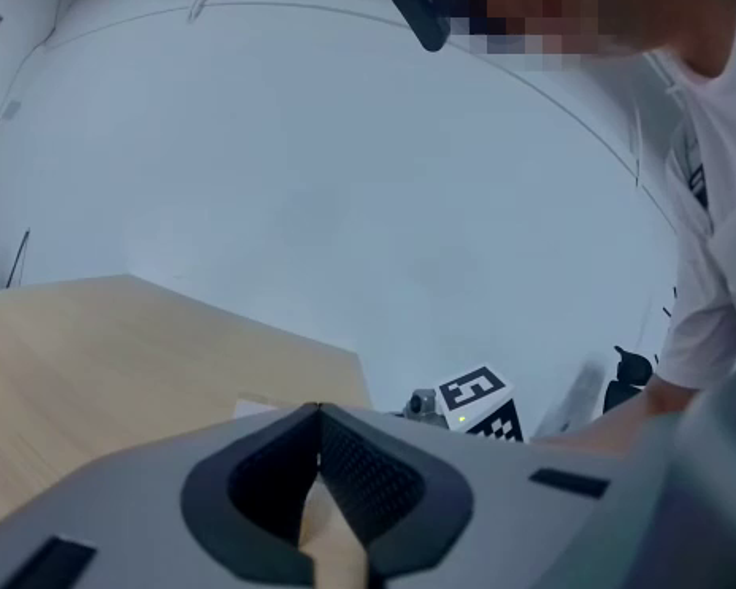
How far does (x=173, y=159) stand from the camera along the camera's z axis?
2.082 ft

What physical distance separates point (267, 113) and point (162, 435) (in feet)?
3.192

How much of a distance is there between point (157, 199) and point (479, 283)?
4.217ft

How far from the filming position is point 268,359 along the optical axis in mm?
571

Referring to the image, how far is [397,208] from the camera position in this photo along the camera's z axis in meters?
0.814

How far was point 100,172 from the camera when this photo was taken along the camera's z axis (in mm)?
558

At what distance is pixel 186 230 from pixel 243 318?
1.304 ft

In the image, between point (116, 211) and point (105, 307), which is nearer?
point (105, 307)

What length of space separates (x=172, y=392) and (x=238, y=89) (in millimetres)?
1020

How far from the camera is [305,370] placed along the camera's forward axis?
0.601m

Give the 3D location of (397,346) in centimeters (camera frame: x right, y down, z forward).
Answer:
(11.2, 19.5, 90.1)

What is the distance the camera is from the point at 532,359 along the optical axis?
102.0 centimetres

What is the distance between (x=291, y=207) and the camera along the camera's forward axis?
2.468ft

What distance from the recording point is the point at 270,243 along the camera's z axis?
762mm

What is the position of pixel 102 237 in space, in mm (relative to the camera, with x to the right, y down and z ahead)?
(-1112, -241, 613)

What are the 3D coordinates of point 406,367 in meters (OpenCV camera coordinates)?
(0.154, 0.280, 0.923)

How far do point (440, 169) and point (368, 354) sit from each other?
726mm

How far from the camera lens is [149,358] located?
1.130 ft

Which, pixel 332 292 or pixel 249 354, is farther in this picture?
pixel 332 292

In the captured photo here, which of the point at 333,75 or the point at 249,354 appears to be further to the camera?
the point at 333,75

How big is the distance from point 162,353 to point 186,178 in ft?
2.209
